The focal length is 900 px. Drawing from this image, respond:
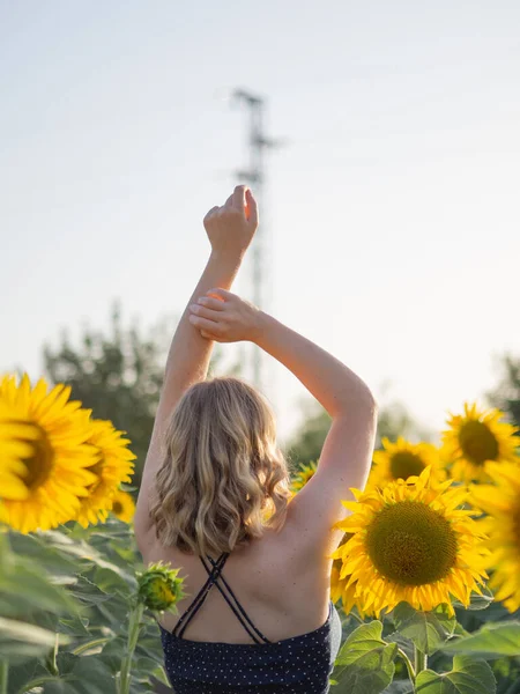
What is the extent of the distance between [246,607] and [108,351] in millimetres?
22225

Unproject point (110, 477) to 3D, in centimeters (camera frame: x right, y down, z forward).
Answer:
(-55, 48, 329)

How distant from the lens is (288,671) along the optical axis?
2.03 meters

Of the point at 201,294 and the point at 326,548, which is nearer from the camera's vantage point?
the point at 326,548

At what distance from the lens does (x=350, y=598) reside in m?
2.45

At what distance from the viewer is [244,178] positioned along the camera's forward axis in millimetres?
16875

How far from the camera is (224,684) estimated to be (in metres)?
2.03

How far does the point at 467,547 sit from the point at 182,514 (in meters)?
0.69

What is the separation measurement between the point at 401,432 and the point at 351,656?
2856 centimetres

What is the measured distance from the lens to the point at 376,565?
7.11 ft

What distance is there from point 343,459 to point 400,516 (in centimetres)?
20

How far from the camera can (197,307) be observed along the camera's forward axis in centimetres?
227

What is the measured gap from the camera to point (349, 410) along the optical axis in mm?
2178

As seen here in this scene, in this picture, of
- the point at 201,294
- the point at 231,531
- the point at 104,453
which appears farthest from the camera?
the point at 104,453

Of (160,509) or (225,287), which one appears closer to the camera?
(160,509)

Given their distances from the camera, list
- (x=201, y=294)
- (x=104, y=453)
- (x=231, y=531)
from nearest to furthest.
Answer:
(x=231, y=531) → (x=201, y=294) → (x=104, y=453)

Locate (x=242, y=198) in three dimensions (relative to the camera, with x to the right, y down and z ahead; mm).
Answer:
(-51, -424, 2562)

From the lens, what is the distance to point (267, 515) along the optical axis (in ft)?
7.00

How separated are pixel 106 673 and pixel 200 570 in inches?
16.8

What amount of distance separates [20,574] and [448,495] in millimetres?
1696

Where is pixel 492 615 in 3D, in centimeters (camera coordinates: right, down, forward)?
(84, 96, 322)

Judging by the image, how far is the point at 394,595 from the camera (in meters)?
2.18

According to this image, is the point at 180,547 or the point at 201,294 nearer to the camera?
the point at 180,547
